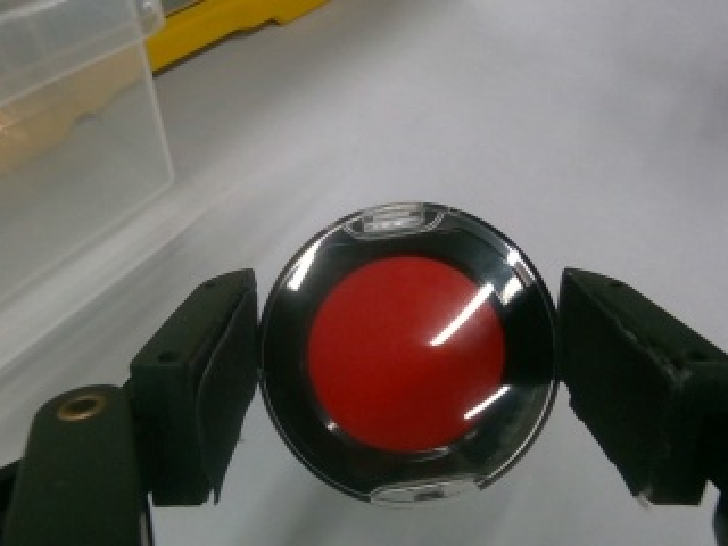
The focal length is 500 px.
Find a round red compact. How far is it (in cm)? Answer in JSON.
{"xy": [406, 351], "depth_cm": 8.4}
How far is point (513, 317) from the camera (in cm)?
8.6
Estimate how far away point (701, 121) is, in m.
0.287
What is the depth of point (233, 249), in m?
0.199
